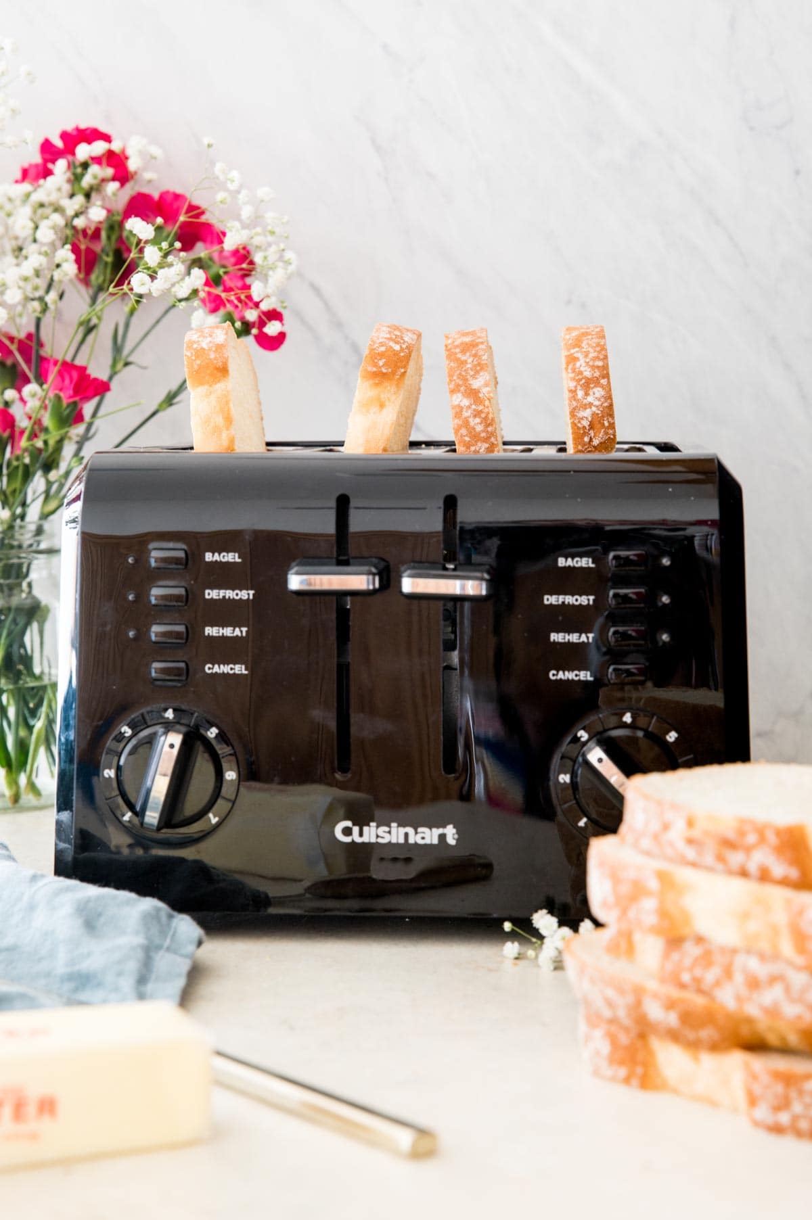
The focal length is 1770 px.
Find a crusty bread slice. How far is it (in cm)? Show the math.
Position in the image: (222, 391)
Edges: (209, 326), (235, 452)
Size in pixels = sqrt((235 - 209)^2 + (452 - 326)^2) = 129 px
Real size: about 5.5 cm
Depth = focal length * real size / size in pixels = 1770 * 5.5 / 129 = 75.5 cm
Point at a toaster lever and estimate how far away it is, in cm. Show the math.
Position in the image: (338, 576)
Edges: (288, 577), (388, 575)
Size in pixels = sqrt((388 - 288)^2 + (577 - 575)^2) = 100 px
Real size: about 4.0 cm
Depth = focal length * real size / size in pixels = 1770 * 4.0 / 100 = 70.8 cm
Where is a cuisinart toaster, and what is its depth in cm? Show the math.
Position in the image: (388, 667)
Edges: (61, 716), (740, 619)
Size in pixels = sqrt((740 - 61)^2 + (716 - 619)^2) = 686 px
Real size: about 27.3 cm
Depth = focal length * real size / size in pixels = 1770 * 27.3 / 686 = 70.4 cm
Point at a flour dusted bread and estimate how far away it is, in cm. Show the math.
Position in the image: (386, 391)
Edges: (371, 453), (402, 326)
Size in pixels = sqrt((402 - 371)^2 + (453 - 326)^2) = 131 px
Real size: about 5.7 cm
Depth = focal length * real size / size in pixels = 1770 * 5.7 / 131 = 77.0 cm
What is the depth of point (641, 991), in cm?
56.5
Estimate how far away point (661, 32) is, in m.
0.983
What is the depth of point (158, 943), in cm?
65.6
